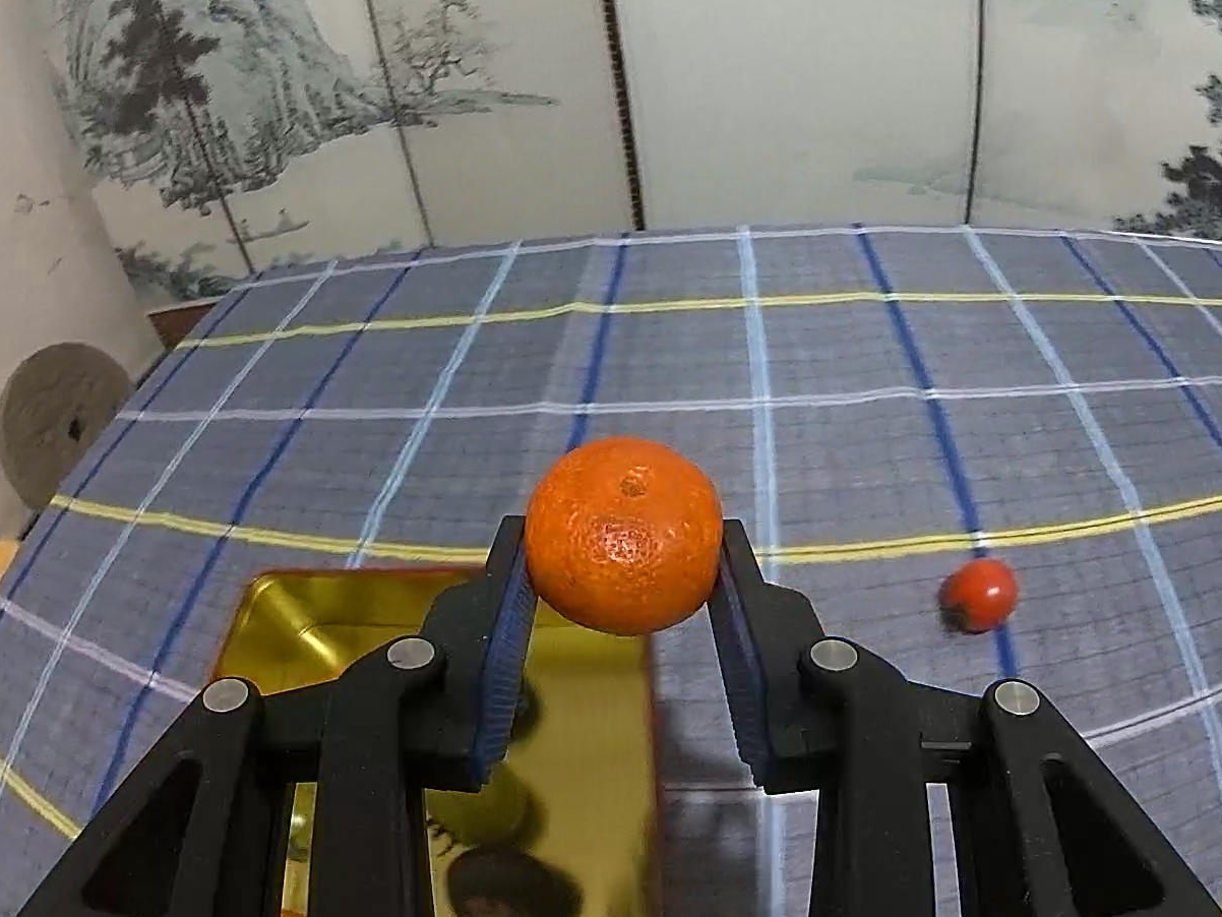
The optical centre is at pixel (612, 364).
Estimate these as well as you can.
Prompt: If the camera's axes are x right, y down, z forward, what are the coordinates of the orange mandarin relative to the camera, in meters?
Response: (0.001, 0.026, 0.097)

